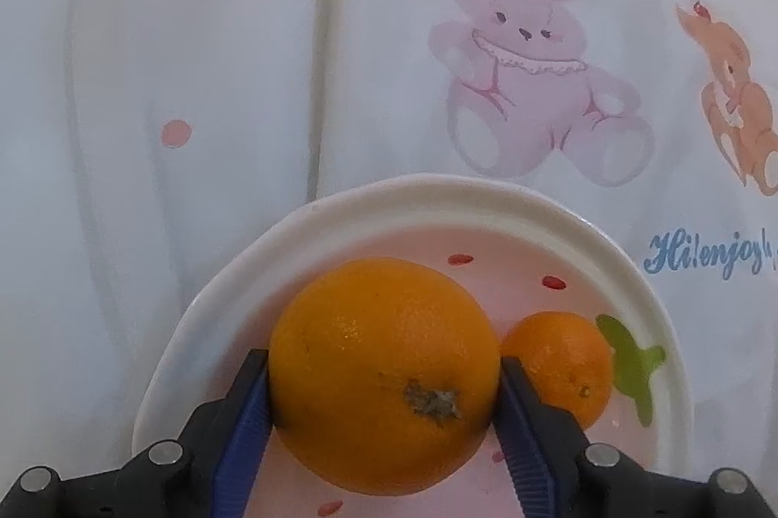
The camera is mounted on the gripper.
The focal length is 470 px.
Input: the big orange seen at <384, 374> broader than 7 cm
Write 1 for yes and 0 for no.
Output: 0
Input: Is it the big orange seen at <384, 374> or the plate that's closer to the camera? Answer in a sentence.
Output: When the big orange seen at <384, 374> and the plate are compared by distance to the camera, the closer is the big orange.
Input: What's the camera's distance to the smaller orange seen at <561, 367>, in cm? Answer in a sentence.
Output: The photo places the smaller orange seen at <561, 367> at a depth of 13 cm.
